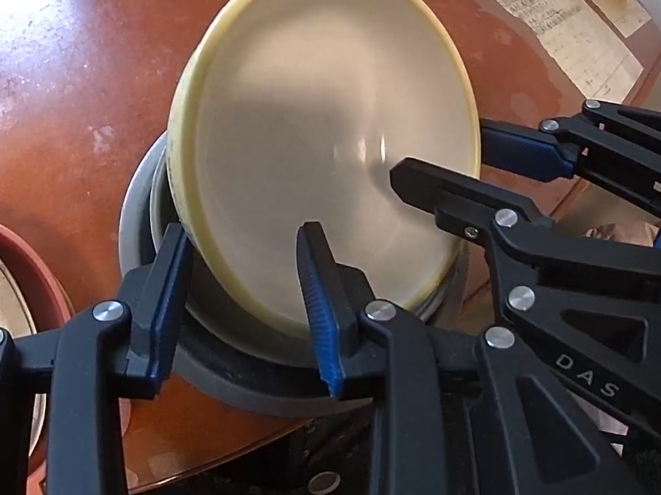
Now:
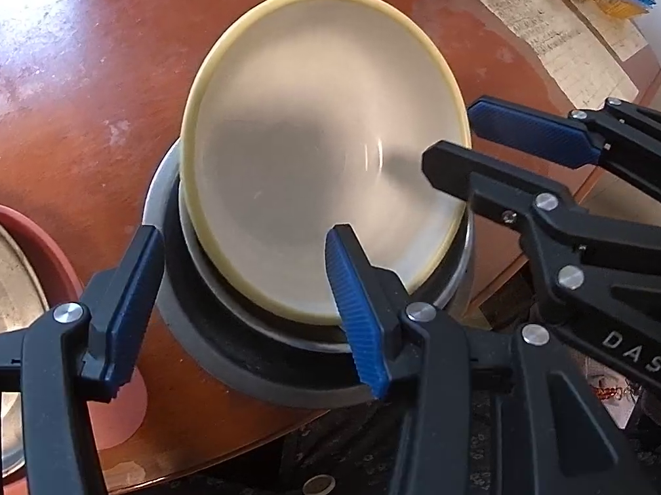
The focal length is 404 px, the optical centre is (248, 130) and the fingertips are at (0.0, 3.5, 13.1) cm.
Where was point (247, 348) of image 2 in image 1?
[230, 356]
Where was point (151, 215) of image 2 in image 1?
[128, 223]
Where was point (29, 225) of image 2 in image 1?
[13, 238]
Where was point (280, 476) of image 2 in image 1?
[286, 474]
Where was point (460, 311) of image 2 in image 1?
[454, 311]
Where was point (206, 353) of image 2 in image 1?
[184, 363]
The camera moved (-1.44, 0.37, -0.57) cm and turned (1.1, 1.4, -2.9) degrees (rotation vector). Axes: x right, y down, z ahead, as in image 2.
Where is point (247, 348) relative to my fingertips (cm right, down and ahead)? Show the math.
Same point in image 1: (230, 356)
Lens distortion: too large to triangulate
Estimated depth ≈ 13.0 cm
Right of the camera ≈ 0.0 cm
Down from the camera ≈ 7.8 cm
Offset = (right, down, depth) - fingertips = (0.0, 7.8, 13.0) - (0.0, 3.5, 13.1) = (0.0, 4.3, -0.1) cm
Between the fingers? no
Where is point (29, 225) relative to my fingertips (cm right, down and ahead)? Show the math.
Same point in image 1: (13, 238)
Lens distortion: too large to triangulate
Estimated depth ≈ 15.5 cm
Right of the camera ≈ -9.6 cm
Down from the camera ≈ 4.2 cm
Offset = (right, down, depth) - fingertips = (-9.6, 4.2, 15.5) - (0.0, 3.5, 13.1) = (-9.6, 0.7, 2.4) cm
Between the fingers? no
